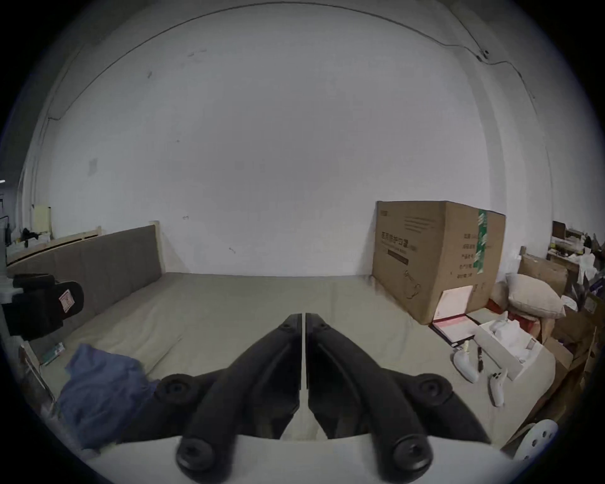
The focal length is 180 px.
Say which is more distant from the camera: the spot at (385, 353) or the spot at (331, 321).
The spot at (331, 321) is more distant.
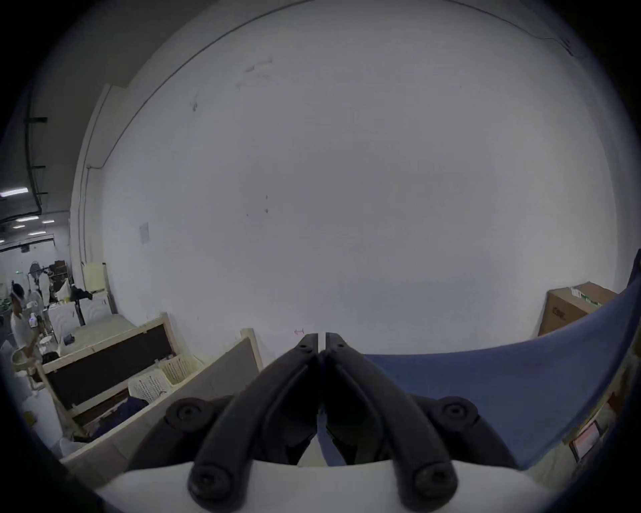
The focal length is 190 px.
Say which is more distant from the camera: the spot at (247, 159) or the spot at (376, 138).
The spot at (247, 159) is more distant.
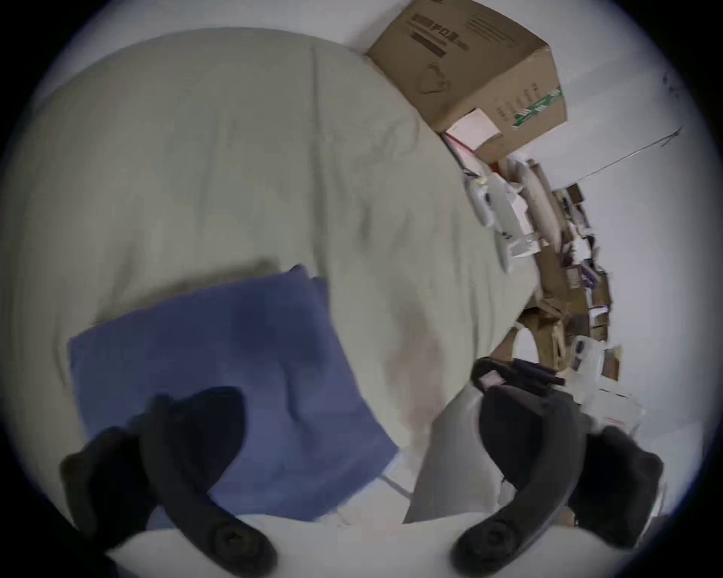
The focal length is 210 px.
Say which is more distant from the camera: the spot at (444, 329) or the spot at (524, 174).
The spot at (524, 174) is more distant.
